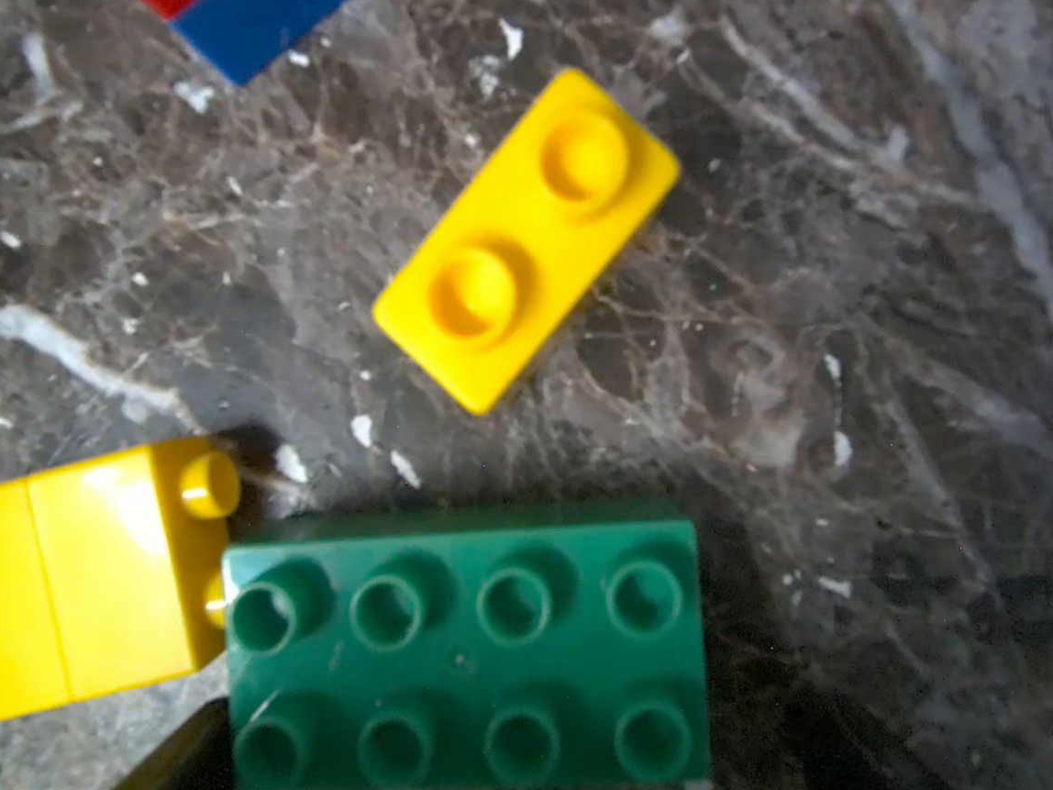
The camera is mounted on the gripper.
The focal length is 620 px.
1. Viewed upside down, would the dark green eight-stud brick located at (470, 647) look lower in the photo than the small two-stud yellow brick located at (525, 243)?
no
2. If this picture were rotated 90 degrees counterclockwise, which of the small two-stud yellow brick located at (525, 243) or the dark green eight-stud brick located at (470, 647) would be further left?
the small two-stud yellow brick
